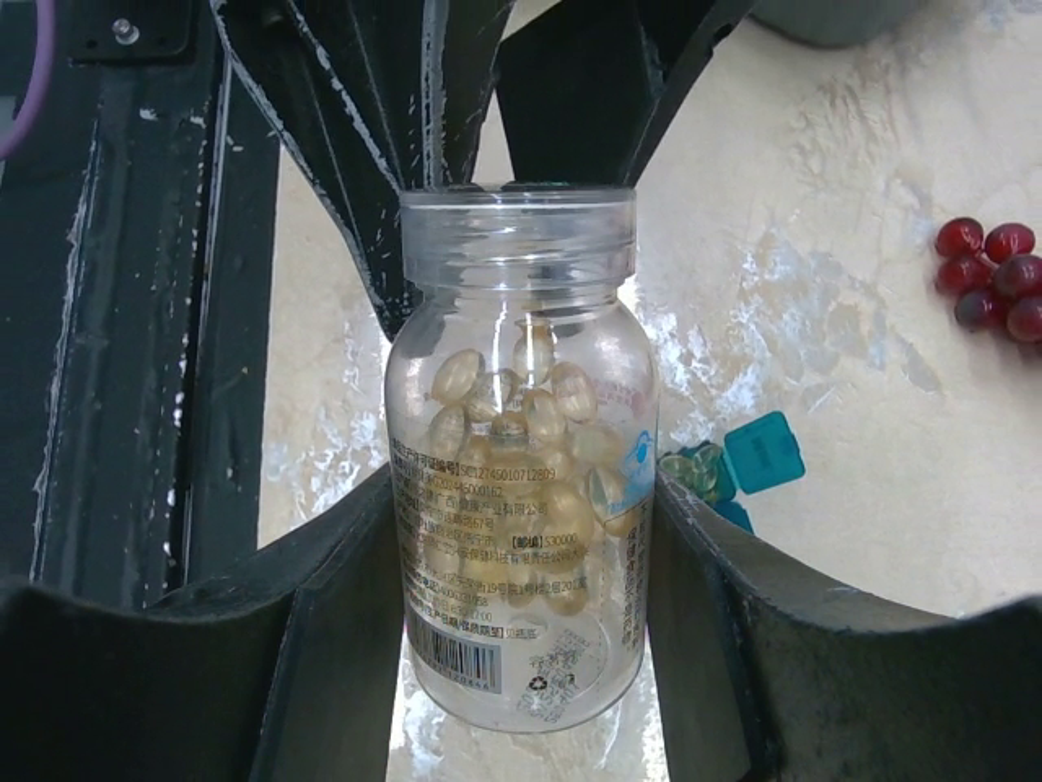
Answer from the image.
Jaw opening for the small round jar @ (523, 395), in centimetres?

4.5 cm

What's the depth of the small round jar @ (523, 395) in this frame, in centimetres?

9.8 cm

